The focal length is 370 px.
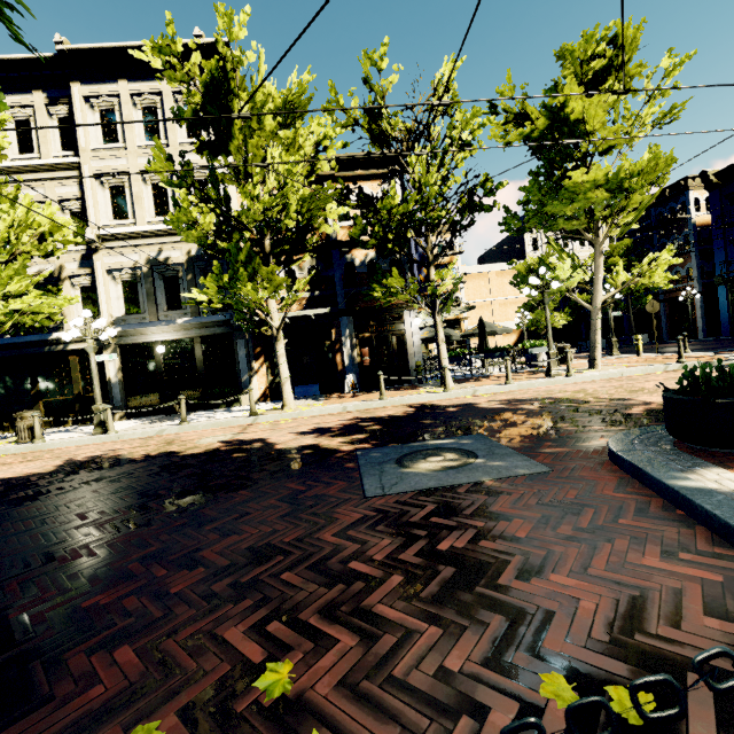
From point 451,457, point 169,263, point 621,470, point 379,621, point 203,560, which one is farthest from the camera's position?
point 169,263

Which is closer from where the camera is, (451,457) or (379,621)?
(379,621)

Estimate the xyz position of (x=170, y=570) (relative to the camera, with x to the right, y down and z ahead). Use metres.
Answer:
(-1.52, 1.58, 2.84)

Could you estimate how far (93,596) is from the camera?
2.60 m

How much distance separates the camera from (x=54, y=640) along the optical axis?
2191mm

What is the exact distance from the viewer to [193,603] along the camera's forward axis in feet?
7.84

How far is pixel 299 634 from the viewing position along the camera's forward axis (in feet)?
6.57

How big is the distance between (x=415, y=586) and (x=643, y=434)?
3.82m

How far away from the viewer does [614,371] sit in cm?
1183

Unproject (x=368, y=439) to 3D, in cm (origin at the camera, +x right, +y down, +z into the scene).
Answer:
(3, 131, 661)

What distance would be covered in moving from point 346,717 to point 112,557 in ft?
8.84

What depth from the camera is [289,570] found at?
265 cm

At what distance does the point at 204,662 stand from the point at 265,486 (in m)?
2.76

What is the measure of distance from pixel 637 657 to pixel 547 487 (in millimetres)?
2024

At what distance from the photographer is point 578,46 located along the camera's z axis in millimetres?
9867

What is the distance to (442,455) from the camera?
197 inches

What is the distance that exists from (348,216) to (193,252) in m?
6.51

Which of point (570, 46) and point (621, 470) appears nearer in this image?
point (621, 470)

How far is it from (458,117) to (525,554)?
11725mm

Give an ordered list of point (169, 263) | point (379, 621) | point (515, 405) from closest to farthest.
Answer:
point (379, 621), point (515, 405), point (169, 263)

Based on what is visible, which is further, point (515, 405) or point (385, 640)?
point (515, 405)

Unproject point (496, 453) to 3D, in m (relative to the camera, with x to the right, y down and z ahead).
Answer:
(1.70, 1.14, 4.83)

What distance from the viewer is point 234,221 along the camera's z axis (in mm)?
11781
